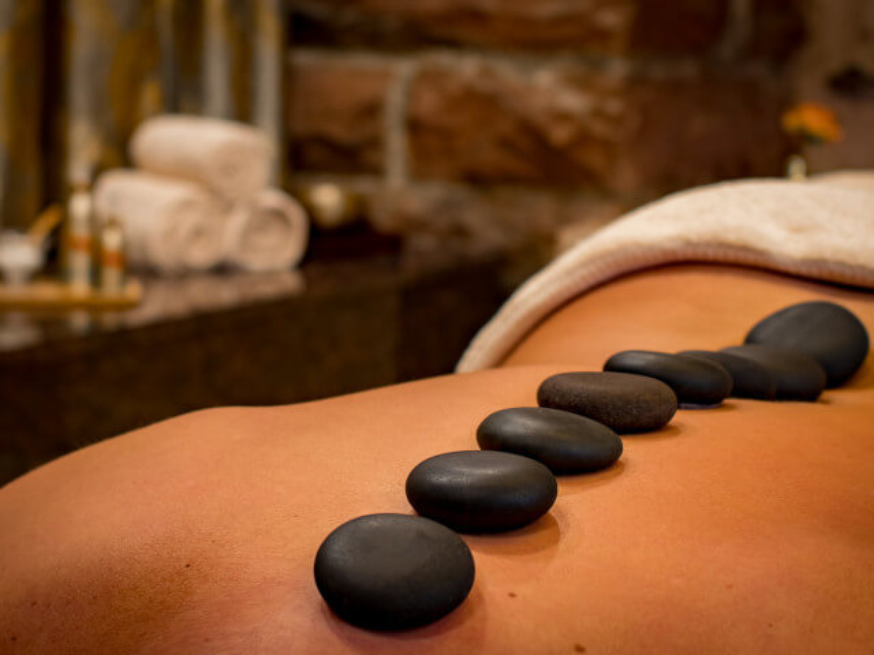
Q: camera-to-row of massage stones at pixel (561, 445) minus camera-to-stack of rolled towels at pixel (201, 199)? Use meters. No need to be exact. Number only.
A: -0.7
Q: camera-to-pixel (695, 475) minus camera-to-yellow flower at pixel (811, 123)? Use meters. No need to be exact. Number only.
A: -0.8
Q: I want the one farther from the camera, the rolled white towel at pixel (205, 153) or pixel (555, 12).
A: pixel (555, 12)
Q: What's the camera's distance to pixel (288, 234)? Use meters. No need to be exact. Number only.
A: 1.4
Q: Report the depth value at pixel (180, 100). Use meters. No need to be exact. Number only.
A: 1.5
